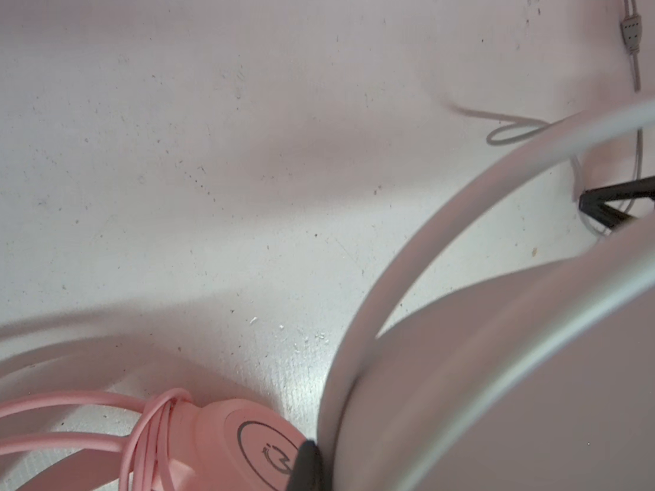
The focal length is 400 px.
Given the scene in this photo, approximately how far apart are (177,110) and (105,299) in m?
0.104

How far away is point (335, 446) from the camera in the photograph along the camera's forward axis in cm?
8.8

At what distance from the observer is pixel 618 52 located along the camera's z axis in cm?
39.2

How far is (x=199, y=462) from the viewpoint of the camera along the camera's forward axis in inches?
7.16

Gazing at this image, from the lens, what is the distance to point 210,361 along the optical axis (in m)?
0.247

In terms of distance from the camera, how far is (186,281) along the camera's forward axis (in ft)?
0.767

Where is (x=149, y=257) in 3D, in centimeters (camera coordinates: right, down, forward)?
(-10.0, 0.6, 22.3)

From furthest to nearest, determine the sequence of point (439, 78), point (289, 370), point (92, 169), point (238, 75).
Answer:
point (439, 78), point (289, 370), point (238, 75), point (92, 169)

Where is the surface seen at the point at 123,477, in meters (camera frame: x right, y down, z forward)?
(-0.087, 0.093, 0.171)

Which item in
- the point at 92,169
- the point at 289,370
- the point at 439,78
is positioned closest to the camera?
the point at 92,169

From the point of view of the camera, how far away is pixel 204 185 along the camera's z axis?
0.232m

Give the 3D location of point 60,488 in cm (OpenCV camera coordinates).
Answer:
(-11.7, 9.9, 17.4)

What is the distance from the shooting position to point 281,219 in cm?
25.5

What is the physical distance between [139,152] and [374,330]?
0.183 metres

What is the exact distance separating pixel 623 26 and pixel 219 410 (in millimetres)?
483

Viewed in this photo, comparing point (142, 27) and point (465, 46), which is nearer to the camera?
point (142, 27)

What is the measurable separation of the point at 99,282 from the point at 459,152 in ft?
0.866

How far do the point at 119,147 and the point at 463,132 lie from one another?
245mm

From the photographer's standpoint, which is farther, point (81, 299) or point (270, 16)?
point (270, 16)

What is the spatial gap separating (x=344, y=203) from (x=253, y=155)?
0.230ft

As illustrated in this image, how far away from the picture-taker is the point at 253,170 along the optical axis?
244 mm

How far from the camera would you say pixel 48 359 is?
0.208m
